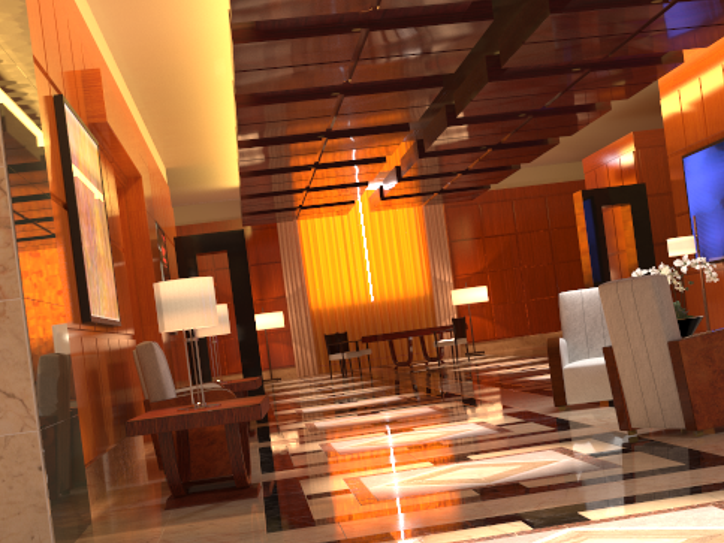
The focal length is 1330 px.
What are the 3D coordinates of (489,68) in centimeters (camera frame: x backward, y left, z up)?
(-1398, -135, 214)

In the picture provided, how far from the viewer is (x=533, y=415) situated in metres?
10.7

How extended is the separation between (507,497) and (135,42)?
9.37m

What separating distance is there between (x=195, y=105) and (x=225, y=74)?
194 centimetres

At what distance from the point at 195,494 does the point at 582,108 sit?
10.7 m

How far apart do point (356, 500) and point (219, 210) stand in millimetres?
24078

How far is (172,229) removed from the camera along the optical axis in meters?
22.7

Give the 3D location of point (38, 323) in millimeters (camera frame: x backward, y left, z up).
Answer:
(-6354, 1523, -249)

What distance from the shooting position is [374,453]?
9132 mm

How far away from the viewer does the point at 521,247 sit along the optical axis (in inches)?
1219

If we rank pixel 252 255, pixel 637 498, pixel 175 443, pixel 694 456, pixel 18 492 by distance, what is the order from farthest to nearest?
pixel 252 255
pixel 175 443
pixel 694 456
pixel 18 492
pixel 637 498

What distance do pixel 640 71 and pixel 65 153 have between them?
7771mm

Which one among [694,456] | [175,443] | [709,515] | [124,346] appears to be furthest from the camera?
[124,346]

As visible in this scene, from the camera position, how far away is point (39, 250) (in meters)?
6.71

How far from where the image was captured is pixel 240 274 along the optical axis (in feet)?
61.8

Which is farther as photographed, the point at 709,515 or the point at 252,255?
the point at 252,255

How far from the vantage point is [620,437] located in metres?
8.06

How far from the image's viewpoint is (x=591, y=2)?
11.1m

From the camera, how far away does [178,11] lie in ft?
43.2

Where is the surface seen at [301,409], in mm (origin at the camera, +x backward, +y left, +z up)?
(-16271, 737, -1689)

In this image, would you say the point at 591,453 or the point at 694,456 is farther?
the point at 591,453

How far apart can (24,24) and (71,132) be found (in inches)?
63.0

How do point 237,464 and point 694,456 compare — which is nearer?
point 694,456
